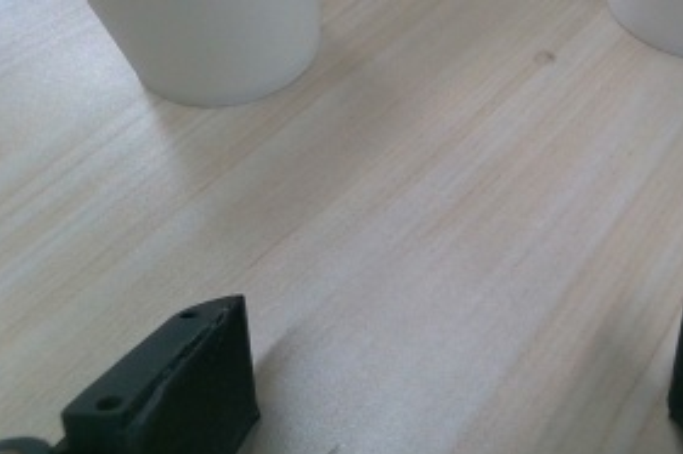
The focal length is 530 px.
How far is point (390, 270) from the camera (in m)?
0.121
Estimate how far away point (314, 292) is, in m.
0.118
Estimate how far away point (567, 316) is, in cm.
11.5
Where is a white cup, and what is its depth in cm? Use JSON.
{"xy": [215, 52], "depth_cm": 12.7}
